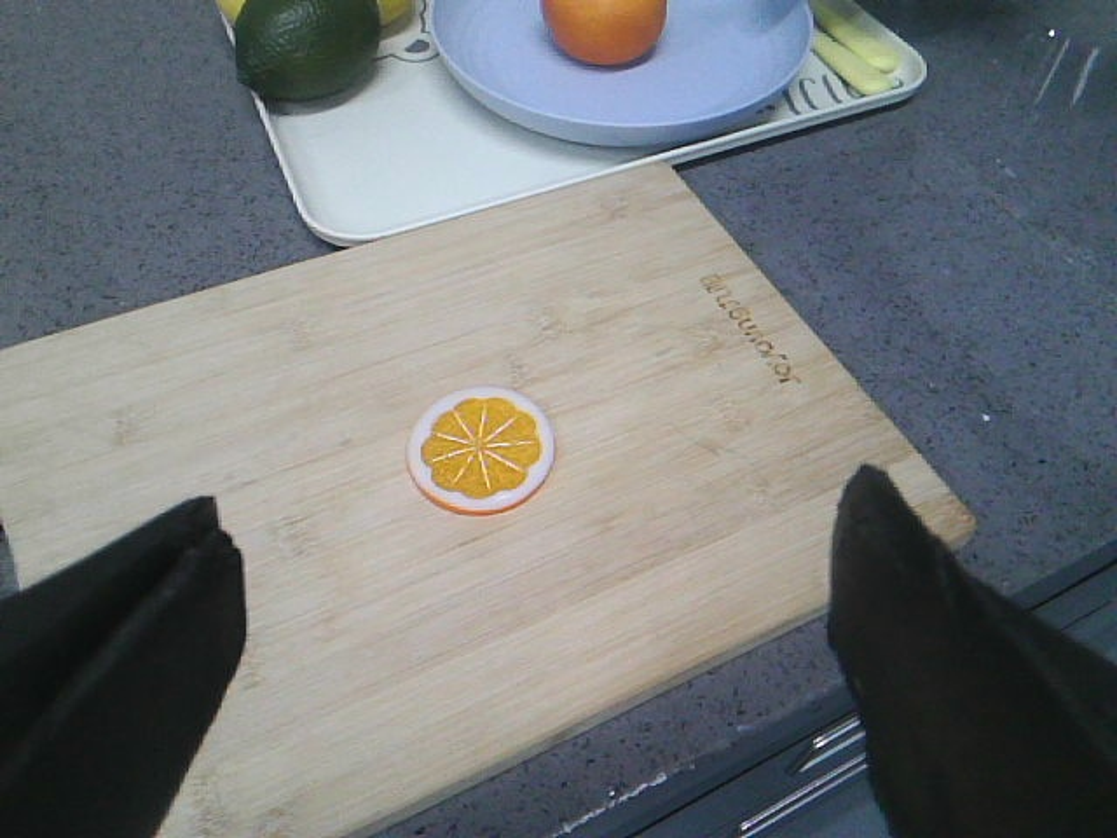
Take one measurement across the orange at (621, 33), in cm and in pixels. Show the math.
True size ≈ 6.4 cm
Edges: (552, 33), (660, 33)
Size in pixels = 660 - 552 = 108 px
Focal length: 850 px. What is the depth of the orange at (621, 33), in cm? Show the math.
Distance = focal length × true size / size in pixels = 850 × 6.4 / 108 = 50.4 cm
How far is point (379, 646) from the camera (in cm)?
28.6
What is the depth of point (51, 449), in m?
0.330
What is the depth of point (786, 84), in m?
0.478
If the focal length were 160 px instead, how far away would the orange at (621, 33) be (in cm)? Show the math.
Distance = focal length × true size / size in pixels = 160 × 6.4 / 108 = 9.5 cm
